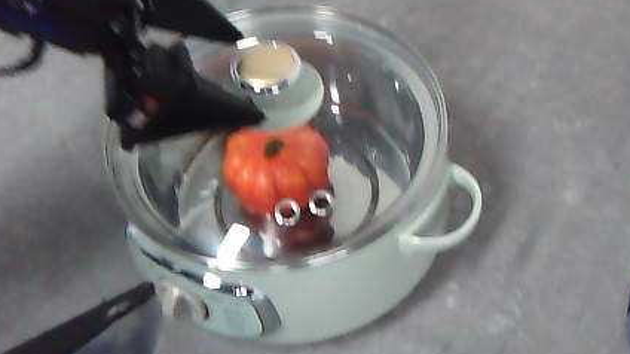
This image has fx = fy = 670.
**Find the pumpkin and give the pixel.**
(275, 161)

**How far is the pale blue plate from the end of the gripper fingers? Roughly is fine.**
I can't find the pale blue plate in this picture.

